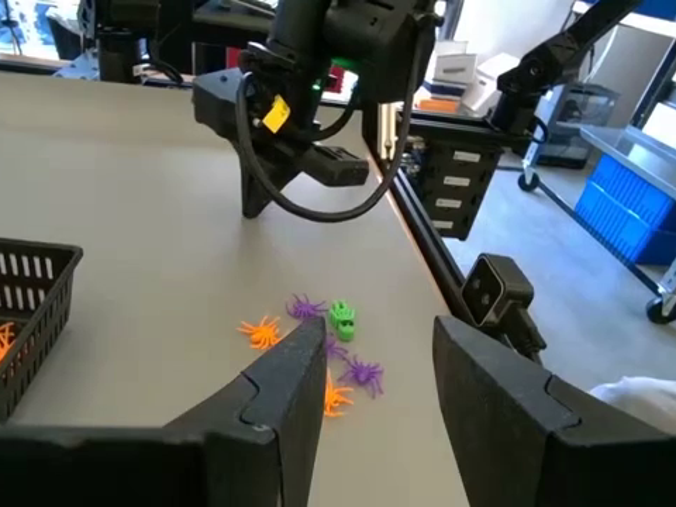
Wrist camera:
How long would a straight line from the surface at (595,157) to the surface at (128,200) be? 130.6 in
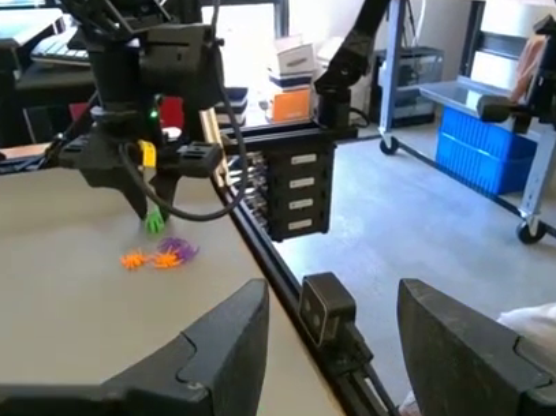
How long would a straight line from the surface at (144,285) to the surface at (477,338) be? 15.7 in
